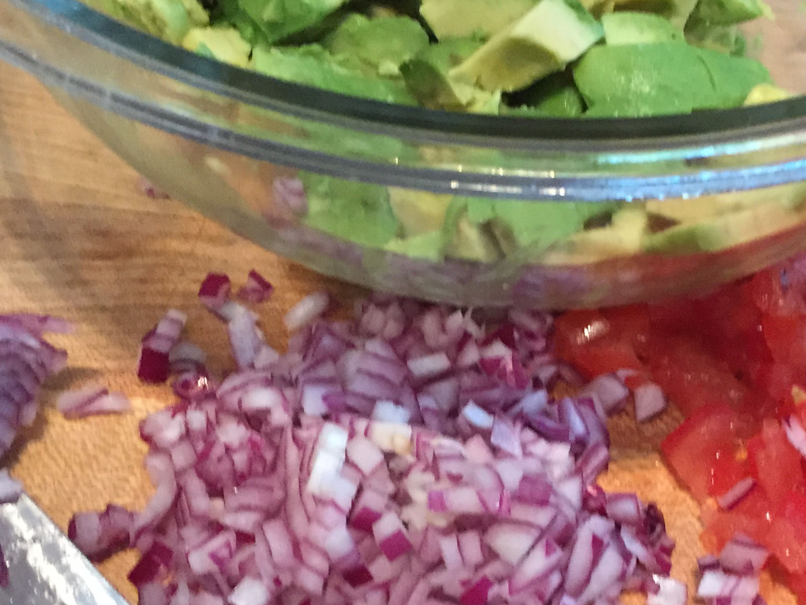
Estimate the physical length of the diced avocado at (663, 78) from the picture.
35 mm
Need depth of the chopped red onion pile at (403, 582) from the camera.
273 mm
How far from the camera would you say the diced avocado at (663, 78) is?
252 mm
